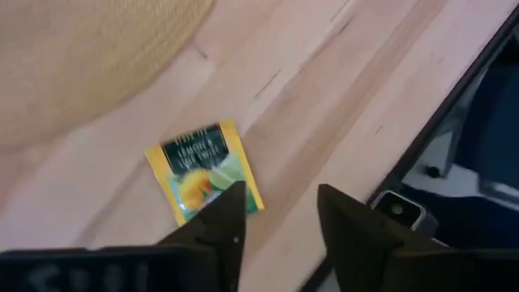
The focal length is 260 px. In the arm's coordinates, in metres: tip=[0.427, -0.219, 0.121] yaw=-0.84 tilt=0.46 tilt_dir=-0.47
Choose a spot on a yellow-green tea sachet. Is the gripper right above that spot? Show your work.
Yellow-green tea sachet: at (203, 169)
Going straight down, the gripper lands at: (220, 151)
Offset right in the picture ≈ -0.014 m
Offset up in the picture ≈ -0.013 m
Picture right, in the arm's axes = (cos(yaw), sin(yaw)) = (cos(-0.84), sin(-0.84)) = (0.667, -0.745)
Picture up, in the arm's axes = (-sin(yaw), cos(yaw)) = (0.745, 0.667)
Move = offset right · picture right + offset up · picture up = -0.014 · (0.667, -0.745) + (-0.013) · (0.745, 0.667) = (-0.019, 0.002) m
Goal = tip + move = (0.427, -0.219) + (-0.019, 0.002) = (0.408, -0.217) m
Distance to move = √((-0.019)² + 0.002²) = 0.019 m
Lined up (within 0.02 m)? 0.019 < 0.02, so yes
